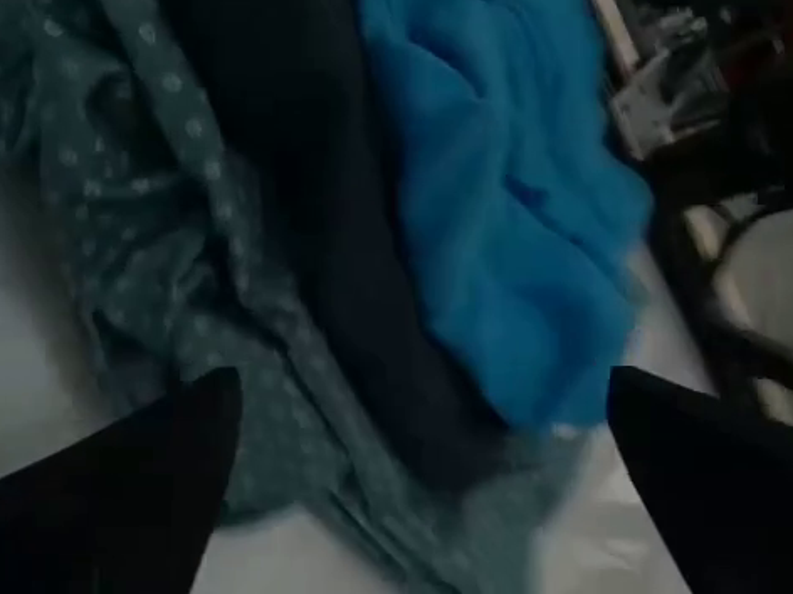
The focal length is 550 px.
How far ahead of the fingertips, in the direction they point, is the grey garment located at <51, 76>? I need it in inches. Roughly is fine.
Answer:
2 inches
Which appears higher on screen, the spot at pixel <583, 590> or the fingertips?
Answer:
The fingertips
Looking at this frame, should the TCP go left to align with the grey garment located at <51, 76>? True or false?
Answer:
True
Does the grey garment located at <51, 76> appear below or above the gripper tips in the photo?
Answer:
Above
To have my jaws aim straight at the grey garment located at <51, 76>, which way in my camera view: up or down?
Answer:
Up
